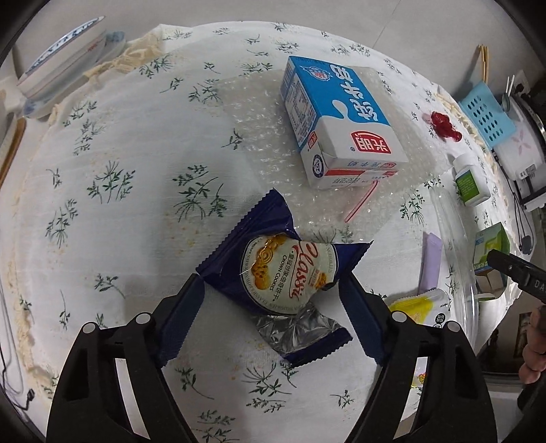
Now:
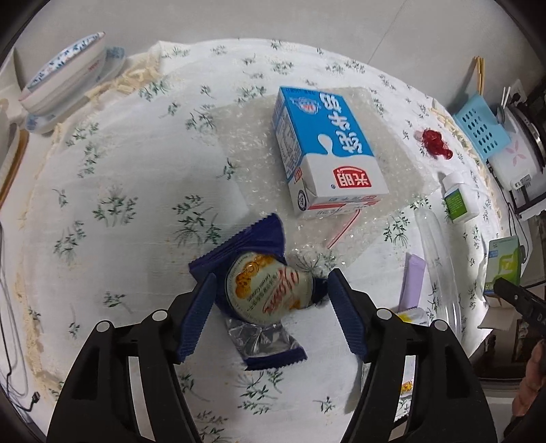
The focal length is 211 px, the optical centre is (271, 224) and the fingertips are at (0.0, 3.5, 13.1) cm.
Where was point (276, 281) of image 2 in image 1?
[294, 260]
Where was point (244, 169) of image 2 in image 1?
[252, 138]
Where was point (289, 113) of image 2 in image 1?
[301, 79]
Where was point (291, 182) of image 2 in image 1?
[304, 150]
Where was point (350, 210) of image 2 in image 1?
[367, 181]
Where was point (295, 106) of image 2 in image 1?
[306, 72]
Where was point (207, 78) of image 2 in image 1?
[211, 56]
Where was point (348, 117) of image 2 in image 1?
[361, 87]
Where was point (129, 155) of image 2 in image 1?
[128, 129]
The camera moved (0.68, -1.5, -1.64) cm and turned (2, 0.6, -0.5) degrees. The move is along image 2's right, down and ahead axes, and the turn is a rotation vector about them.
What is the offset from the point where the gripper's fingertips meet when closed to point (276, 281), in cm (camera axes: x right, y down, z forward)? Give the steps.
Same point in image 1: (294, 260)
Lens distortion: too large to triangulate
Depth ≈ 11.9 cm
Right of the camera = (x - centre x) * depth / focal length = (276 - 271) * 11.9 / 211 = 0.3 cm
Down from the camera = (y - centre y) * depth / focal length = (281 - 224) * 11.9 / 211 = 3.2 cm
Offset = (right, down, depth) - fingertips = (0.3, 3.2, 11.9) - (0.0, 3.5, 13.1) = (0.3, -0.3, -1.2) cm
Is that point where the fingertips would close? yes
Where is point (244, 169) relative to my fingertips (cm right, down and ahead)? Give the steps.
Same point in image 1: (252, 138)
Lens distortion: too large to triangulate
Depth ≈ 17.3 cm
Right of the camera ≈ -2.2 cm
Down from the camera ≈ -4.7 cm
Offset = (right, down, depth) - fingertips = (-2.2, -4.7, 17.3) - (0.0, 3.5, 13.1) = (-2.2, -8.2, 4.2) cm
Is that point where the fingertips would close? no
